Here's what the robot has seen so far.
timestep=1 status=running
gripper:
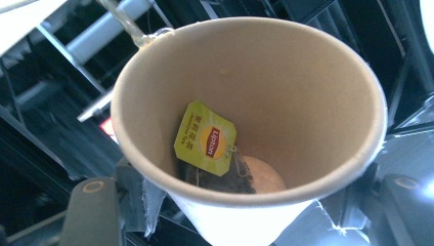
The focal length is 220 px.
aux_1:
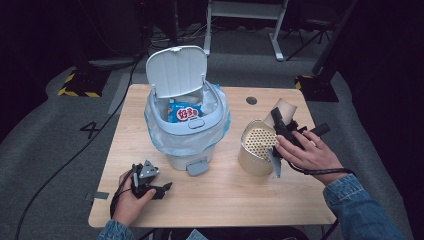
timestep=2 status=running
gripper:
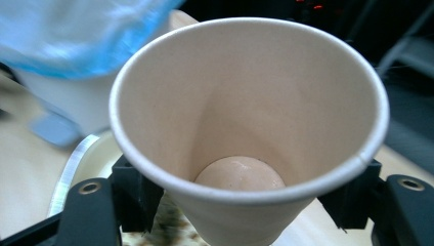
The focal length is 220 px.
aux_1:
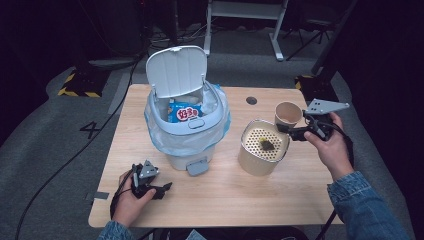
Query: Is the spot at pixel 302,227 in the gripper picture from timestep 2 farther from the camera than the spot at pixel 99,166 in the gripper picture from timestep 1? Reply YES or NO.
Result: NO
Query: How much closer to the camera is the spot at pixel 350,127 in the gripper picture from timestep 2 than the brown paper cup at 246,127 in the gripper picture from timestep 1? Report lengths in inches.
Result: 2.6 inches
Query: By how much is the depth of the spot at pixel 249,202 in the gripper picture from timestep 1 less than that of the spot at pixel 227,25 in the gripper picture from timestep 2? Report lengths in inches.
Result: 1.7 inches
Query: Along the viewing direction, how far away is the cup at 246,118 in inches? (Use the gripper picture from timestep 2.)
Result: about 5.0 inches
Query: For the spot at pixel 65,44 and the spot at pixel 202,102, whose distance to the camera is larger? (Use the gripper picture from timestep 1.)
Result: the spot at pixel 65,44
